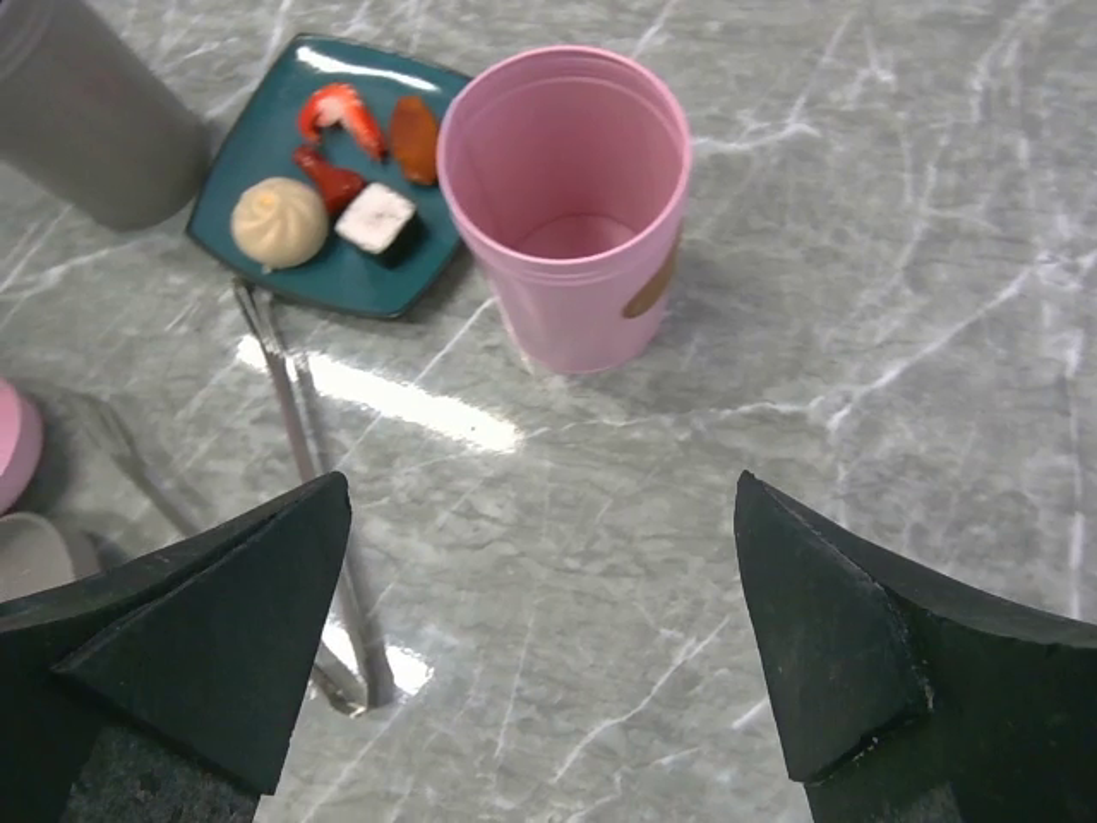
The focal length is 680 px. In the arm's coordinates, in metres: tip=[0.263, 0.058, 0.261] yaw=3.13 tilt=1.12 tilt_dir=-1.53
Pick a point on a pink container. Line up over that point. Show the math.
Pink container: pixel (566, 155)
Going straight down, the gripper lands at: (600, 543)
Offset right in the picture ≈ -0.012 m
Offset up in the picture ≈ 0.203 m
Picture right, in the arm's axes = (cos(yaw), sin(yaw)) = (cos(3.13), sin(3.13)) = (-1.000, 0.012)
Picture up, in the arm's axes = (-sin(yaw), cos(yaw)) = (-0.012, -1.000)
Move = offset right × picture right + offset up × picture up = -0.012 × (-1.000, 0.012) + 0.203 × (-0.012, -1.000) = (0.010, -0.203) m
Target = tip + move = (0.263, 0.058) + (0.010, -0.203) = (0.273, -0.145) m
Distance to move = √(0.010² + (-0.203)²) = 0.203 m
Lined up before moving (within 0.02 m)? 0.203 ≥ 0.02, so no
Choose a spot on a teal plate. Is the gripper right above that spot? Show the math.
Teal plate: pixel (340, 278)
Going straight down, the gripper lands at: (600, 543)
Offset right in the picture ≈ -0.165 m
Offset up in the picture ≈ 0.165 m
Picture right, in the arm's axes = (cos(yaw), sin(yaw)) = (cos(3.13), sin(3.13)) = (-1.000, 0.012)
Picture up, in the arm's axes = (-sin(yaw), cos(yaw)) = (-0.012, -1.000)
Move = offset right × picture right + offset up × picture up = -0.165 × (-1.000, 0.012) + 0.165 × (-0.012, -1.000) = (0.163, -0.167) m
Target = tip + move = (0.263, 0.058) + (0.163, -0.167) = (0.426, -0.109) m
Distance to move = √(0.163² + (-0.167)²) = 0.233 m
Lined up (within 0.02 m)? 0.233 ≥ 0.02, so no
